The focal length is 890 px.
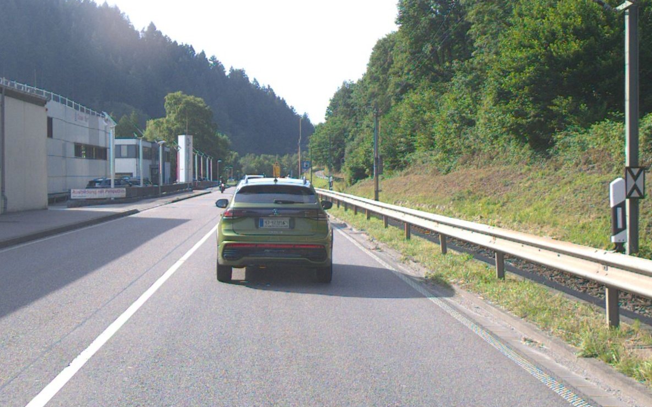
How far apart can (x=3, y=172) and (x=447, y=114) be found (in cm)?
4348

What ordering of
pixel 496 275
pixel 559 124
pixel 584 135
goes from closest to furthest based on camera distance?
pixel 496 275, pixel 584 135, pixel 559 124

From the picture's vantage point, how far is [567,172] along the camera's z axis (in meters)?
41.5

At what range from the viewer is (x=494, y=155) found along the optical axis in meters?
56.5

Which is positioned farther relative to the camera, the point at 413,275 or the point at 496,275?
the point at 413,275

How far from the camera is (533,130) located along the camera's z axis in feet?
153

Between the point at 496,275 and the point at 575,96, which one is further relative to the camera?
the point at 575,96

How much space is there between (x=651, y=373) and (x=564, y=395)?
0.72m

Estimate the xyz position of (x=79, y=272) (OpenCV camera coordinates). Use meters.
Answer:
(-3.90, 1.05, 13.92)

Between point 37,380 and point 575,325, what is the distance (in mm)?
5114

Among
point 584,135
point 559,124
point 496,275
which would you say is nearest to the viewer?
point 496,275

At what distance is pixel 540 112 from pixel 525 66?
2313 millimetres

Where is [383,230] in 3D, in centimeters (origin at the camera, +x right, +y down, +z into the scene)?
(149, 67, 2333)

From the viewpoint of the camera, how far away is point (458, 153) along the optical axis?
68933 mm

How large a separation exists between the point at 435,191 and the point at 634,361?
174 feet

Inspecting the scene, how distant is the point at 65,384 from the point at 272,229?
5890 mm

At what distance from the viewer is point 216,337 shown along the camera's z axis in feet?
28.0

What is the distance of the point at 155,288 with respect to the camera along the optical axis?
12.0 m

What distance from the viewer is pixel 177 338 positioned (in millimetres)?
8451

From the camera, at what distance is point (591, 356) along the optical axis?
25.1 feet

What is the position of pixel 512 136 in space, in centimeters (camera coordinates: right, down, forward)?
(1008, -346, 4878)

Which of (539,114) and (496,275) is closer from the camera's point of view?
(496,275)

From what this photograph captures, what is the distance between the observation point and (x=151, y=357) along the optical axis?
752cm
